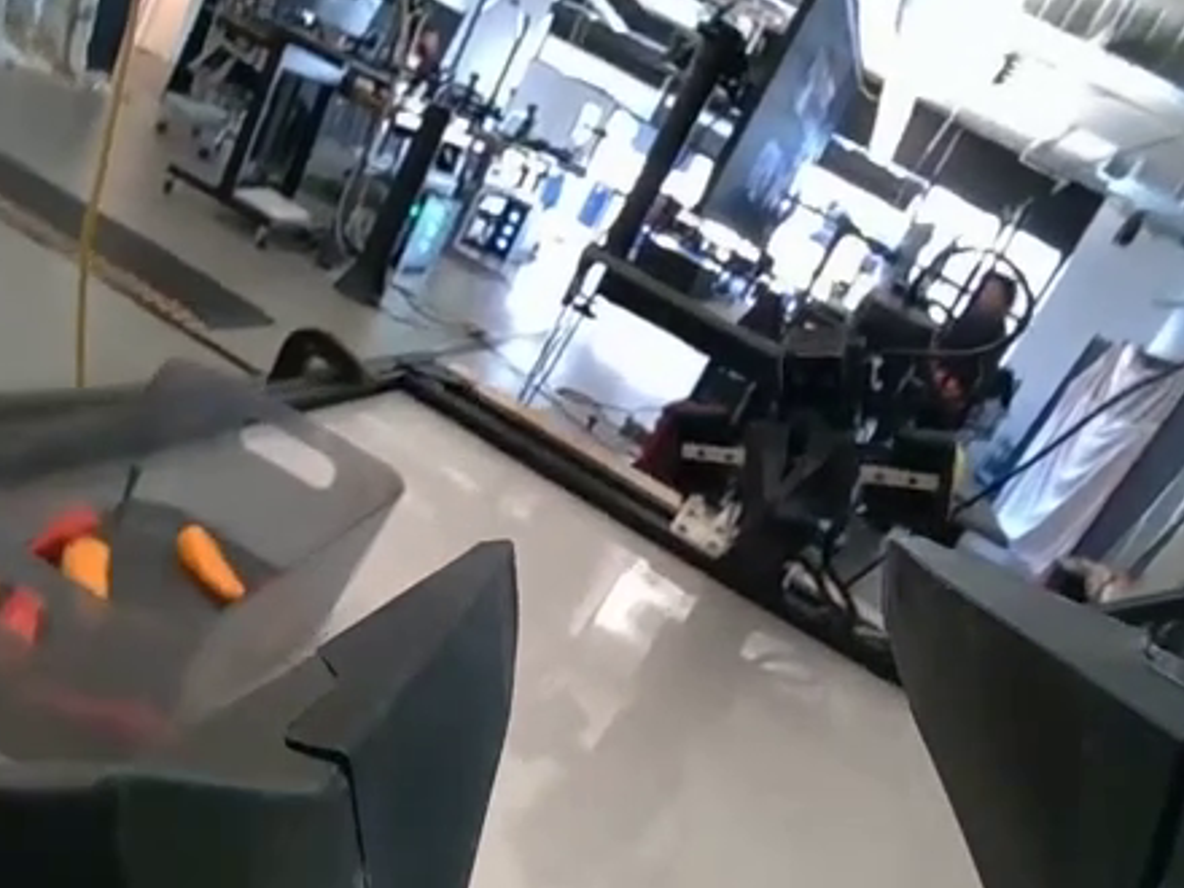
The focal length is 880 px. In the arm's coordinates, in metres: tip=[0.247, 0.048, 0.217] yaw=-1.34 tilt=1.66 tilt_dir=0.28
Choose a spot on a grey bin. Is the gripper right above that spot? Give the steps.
Grey bin: at (143, 657)
Where the gripper would land: below the picture
Error right in the picture: about -0.103 m
Error up in the picture: about 0.146 m
Picture right, in the arm's axes = (cos(yaw), sin(yaw)) = (cos(-1.34), sin(-1.34)) = (0.229, -0.973)
Picture up, in the arm's axes = (-sin(yaw), cos(yaw)) = (0.973, 0.229)
Move = error right * picture right + error up * picture up = -0.103 * (0.229, -0.973) + 0.146 * (0.973, 0.229) = (0.118, 0.134) m
New position = tip + move = (0.247, 0.048) + (0.118, 0.134) = (0.365, 0.182) m
Distance to move = sqrt(0.118^2 + 0.134^2) = 0.179 m
Lined up (within 0.02 m)? 0.179 >= 0.02, so no
